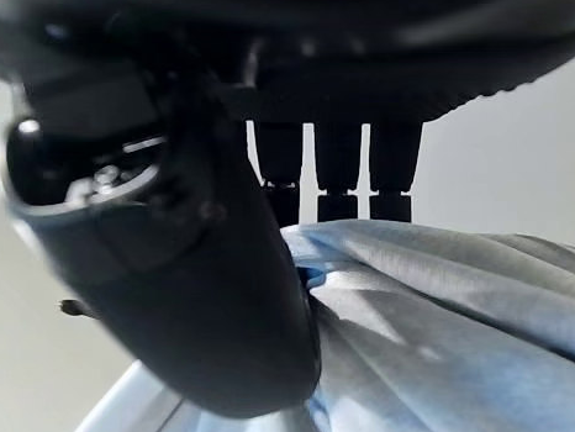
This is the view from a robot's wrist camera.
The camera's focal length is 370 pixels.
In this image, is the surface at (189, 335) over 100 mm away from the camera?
no

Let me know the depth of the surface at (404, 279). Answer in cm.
9.2 cm

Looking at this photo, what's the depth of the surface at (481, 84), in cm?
5.9 cm

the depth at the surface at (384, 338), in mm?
86 mm

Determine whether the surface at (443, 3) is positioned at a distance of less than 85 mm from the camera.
yes

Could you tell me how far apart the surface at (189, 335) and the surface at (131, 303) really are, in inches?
0.5 in

